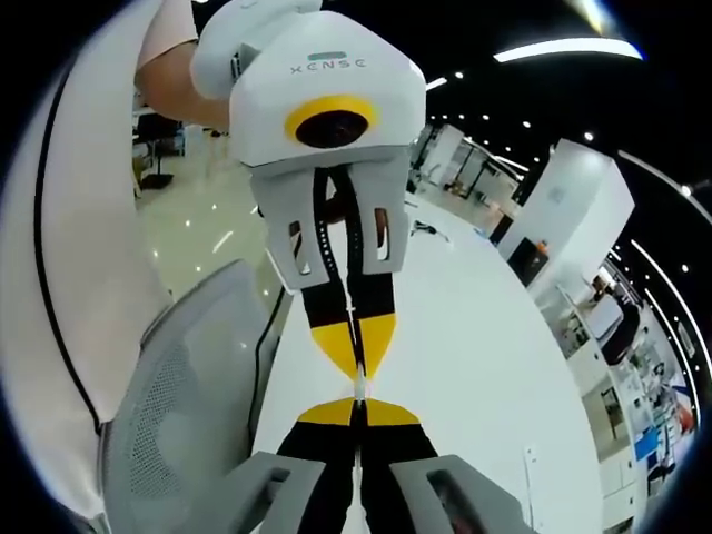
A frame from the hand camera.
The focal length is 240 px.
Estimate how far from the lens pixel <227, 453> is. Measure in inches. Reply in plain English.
The camera is separated from pixel <227, 453> by 8.5 inches.
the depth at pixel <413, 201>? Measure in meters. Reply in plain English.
Looking through the camera, pixel <413, 201> is about 1.415 meters away.
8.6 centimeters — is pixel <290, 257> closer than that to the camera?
Nope
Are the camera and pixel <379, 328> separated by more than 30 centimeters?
Nope
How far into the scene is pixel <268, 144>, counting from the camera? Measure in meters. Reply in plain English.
Relative to the camera, pixel <268, 144> sits at a depth of 0.070 meters.
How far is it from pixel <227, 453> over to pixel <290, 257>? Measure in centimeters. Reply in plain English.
A string stretched from pixel <227, 453> to pixel <290, 257> would measure 28.8 centimeters.
